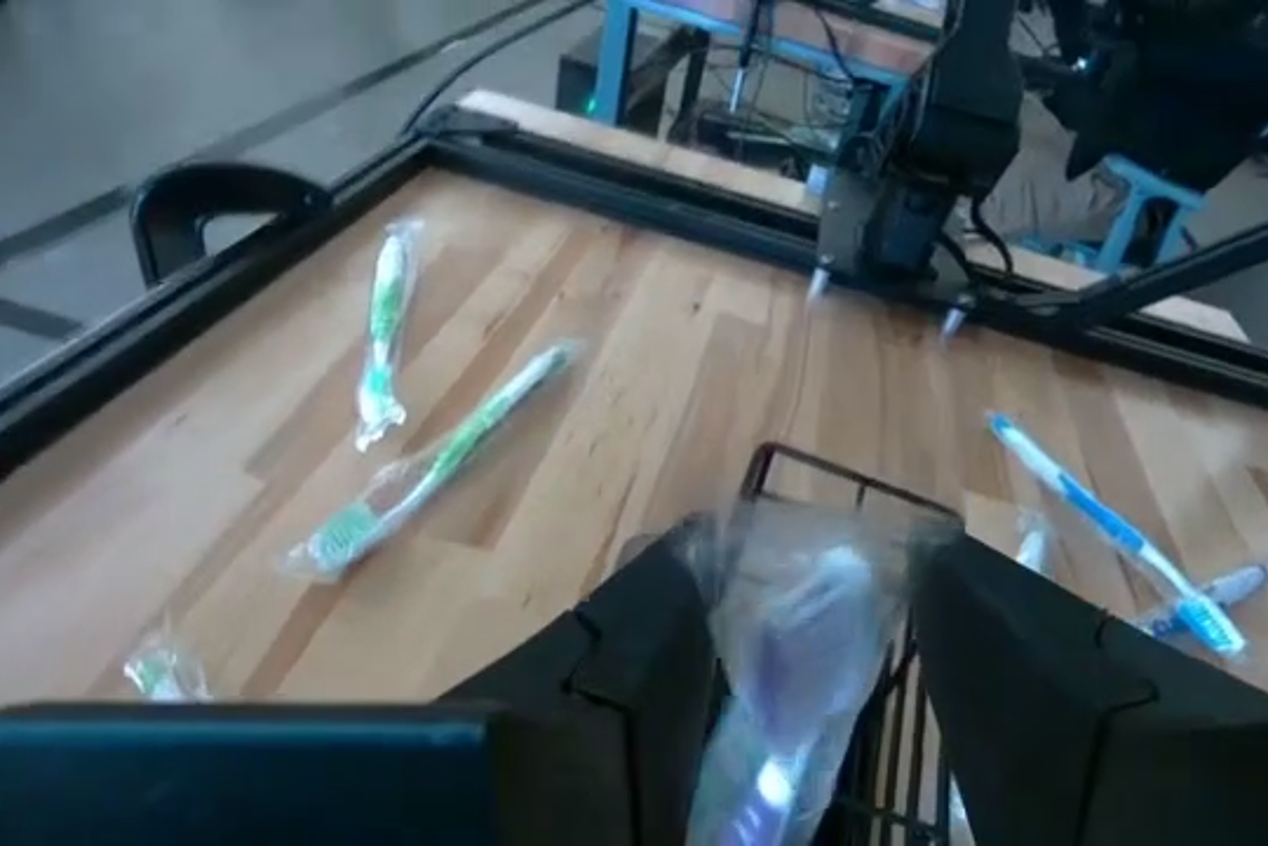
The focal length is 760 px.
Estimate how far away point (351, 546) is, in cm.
29.9
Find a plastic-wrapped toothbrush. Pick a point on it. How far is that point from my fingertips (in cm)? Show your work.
Where the fingertips would meet: pixel (815, 563), depth: about 11.0 cm
Plastic-wrapped toothbrush: pixel (1201, 614), depth: about 37.4 cm
Forward = object depth - fingertip depth = 37.4 - 11.0 = 26.4 cm
Right of the fingertips: about 21.6 cm
Down from the fingertips: about 7.2 cm
Straight-line distance = sqrt(forward^2 + right^2 + down^2) = sqrt(26.4^2 + 21.6^2 + 7.2^2) = 34.9 cm
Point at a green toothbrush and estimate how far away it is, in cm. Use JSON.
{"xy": [381, 412], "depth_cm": 35.7}
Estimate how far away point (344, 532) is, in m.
0.301
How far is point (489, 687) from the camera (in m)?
0.062
